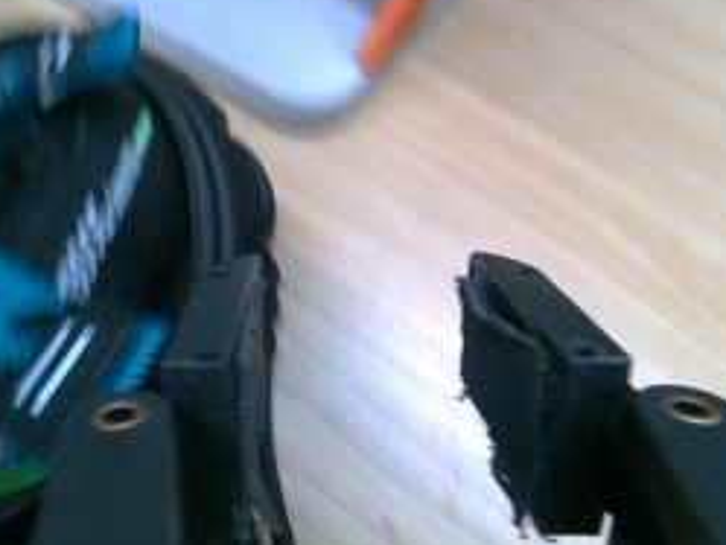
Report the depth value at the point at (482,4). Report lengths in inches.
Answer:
11.1 in
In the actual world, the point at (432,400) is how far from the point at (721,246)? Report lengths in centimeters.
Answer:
13.1 cm
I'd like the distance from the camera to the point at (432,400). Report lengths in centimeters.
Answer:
18.4 cm
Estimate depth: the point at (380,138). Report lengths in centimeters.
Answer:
22.9 cm
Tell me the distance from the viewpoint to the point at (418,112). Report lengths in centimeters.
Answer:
24.0 cm
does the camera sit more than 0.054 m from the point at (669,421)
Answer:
yes
